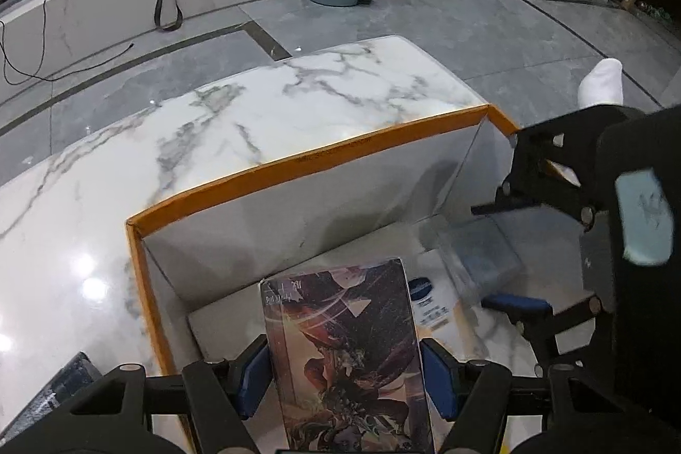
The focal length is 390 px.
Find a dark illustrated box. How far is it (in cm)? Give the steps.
Position in the image: (349, 358)
Edges: (273, 373), (418, 353)
Apparent size = √((418 - 273)² + (373 - 353)²) = 146 px
Actual size ≈ 5.5 cm
Depth = focal length · actual size / apparent size = 390 · 5.5 / 146 = 14.7 cm
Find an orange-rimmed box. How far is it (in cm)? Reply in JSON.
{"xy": [307, 161], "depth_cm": 18.1}
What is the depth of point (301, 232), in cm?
22.7
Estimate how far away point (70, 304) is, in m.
0.239
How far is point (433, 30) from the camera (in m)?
1.304
